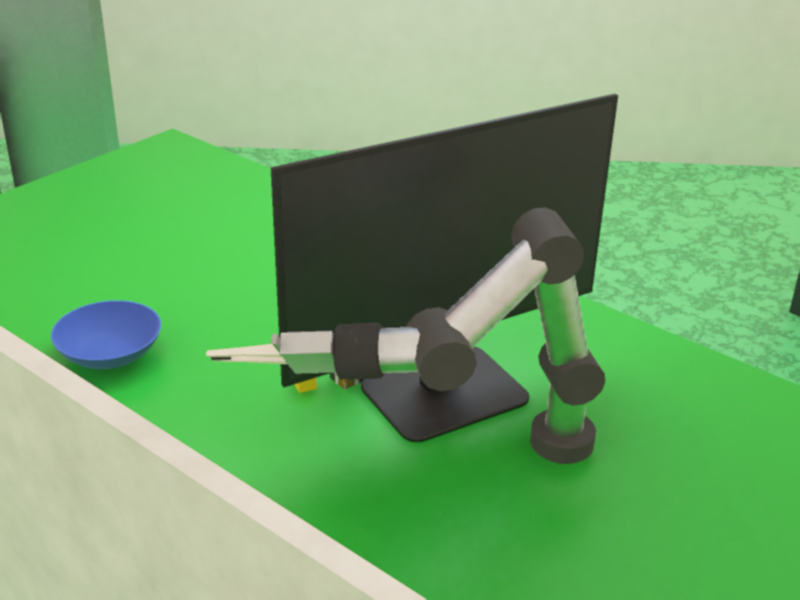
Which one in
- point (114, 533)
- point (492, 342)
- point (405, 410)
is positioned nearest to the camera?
point (114, 533)

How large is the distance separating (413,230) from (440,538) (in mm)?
408

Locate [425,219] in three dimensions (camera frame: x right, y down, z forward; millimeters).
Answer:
(34, -109, 1466)

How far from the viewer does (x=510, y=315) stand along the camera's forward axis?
164.1 cm

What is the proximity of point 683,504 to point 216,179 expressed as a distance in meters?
1.234

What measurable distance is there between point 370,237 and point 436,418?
1.033 feet

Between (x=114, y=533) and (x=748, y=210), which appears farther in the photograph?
(x=748, y=210)

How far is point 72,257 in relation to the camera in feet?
6.517

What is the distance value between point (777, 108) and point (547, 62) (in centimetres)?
86.6

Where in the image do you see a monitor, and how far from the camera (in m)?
(433, 239), 1.490 m

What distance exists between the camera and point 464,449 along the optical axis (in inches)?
60.94

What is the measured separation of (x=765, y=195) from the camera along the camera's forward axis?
3886 millimetres

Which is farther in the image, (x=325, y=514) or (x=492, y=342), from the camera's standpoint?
(x=492, y=342)

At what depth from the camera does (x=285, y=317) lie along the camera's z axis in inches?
56.19

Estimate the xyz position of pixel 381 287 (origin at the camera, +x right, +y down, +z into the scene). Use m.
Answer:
(-0.025, -0.017, 1.485)

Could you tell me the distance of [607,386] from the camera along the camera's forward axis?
1681 millimetres

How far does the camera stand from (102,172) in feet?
7.509

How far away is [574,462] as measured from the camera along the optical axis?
4.989 ft
